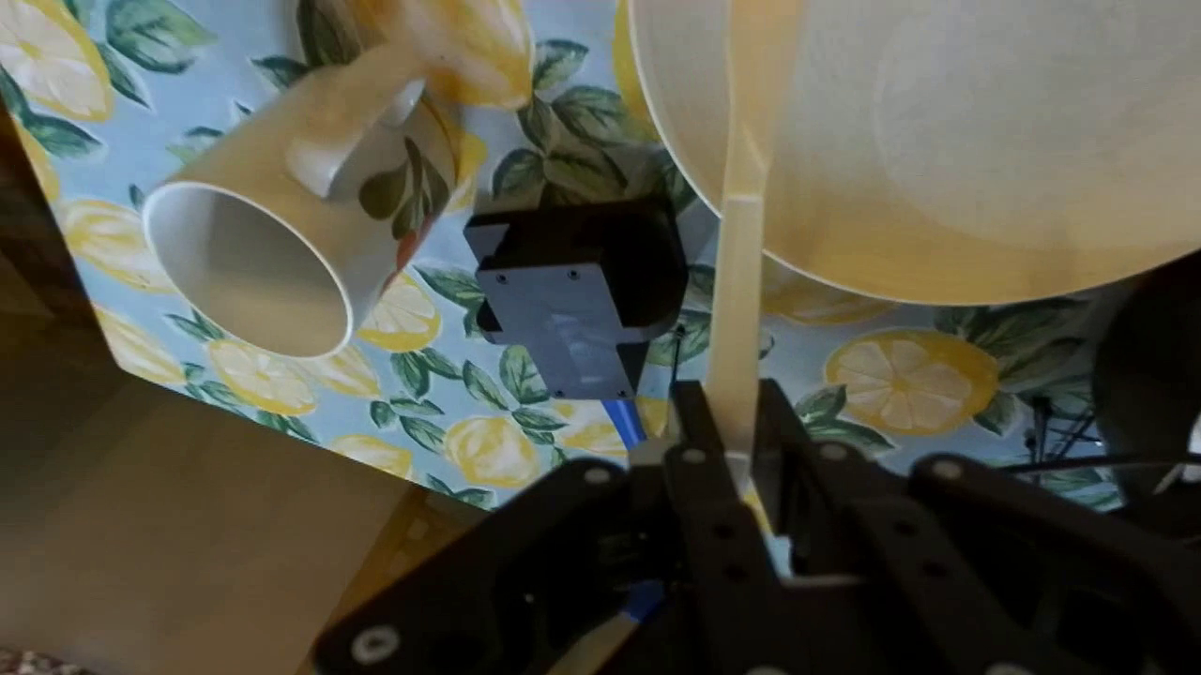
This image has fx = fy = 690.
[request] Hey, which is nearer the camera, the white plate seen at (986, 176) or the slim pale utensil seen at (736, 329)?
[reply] The slim pale utensil, by the look of it.
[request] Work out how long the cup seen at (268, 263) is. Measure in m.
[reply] 0.128 m or so.
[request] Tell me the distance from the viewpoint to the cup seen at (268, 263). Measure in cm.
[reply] 30.5 cm.
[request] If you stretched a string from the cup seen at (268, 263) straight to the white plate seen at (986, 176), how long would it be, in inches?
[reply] That's roughly 11.5 in.
